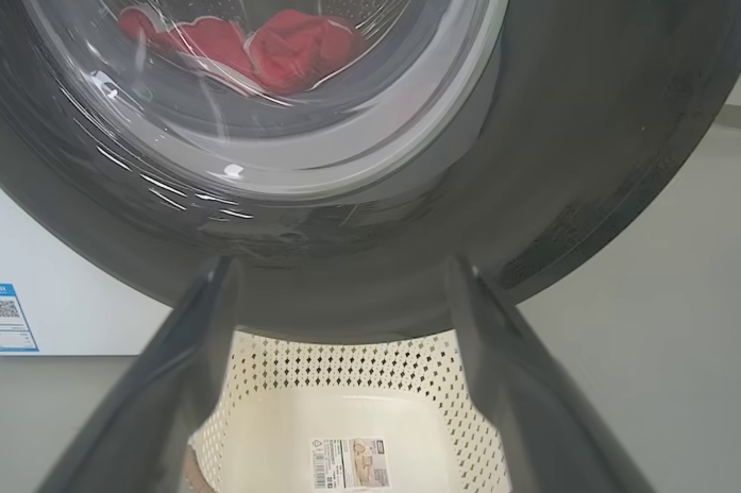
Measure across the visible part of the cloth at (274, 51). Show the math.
Physical size ≈ 18.6 cm
Endpoints: (152, 48), (358, 54)
Size in pixels = √((358 − 152)² + (54 − 48)²) = 206 px
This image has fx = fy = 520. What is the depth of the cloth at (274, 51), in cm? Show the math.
Distance from the camera = focal length × physical size ÷ size in pixels = 520 × 18.6 ÷ 206 = 47.0 cm
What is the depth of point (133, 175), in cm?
40.5
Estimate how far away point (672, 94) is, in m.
0.22
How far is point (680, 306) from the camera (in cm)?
82.3
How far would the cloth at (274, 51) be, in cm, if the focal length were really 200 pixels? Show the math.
Distance from the camera = focal length × physical size ÷ size in pixels = 200 × 18.6 ÷ 206 = 18.1 cm
